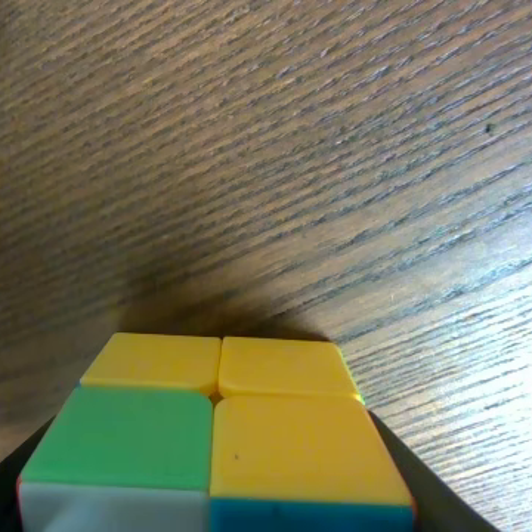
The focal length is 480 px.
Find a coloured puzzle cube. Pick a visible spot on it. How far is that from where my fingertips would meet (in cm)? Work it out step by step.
Where the fingertips would meet: at (194, 440), depth: about 9.5 cm
Coloured puzzle cube: at (151, 463), depth: about 6.3 cm
Forward = object depth - fingertip depth = 6.3 - 9.5 = -3.2 cm
Right of the fingertips: about -0.6 cm
Down from the fingertips: about -0.9 cm
Straight-line distance = sqrt(forward^2 + right^2 + down^2) = sqrt((-3.2)^2 + (-0.6)^2 + (-0.9)^2) = 3.4 cm
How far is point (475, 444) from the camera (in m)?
0.10
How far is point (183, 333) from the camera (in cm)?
10.7
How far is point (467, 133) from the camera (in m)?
0.09
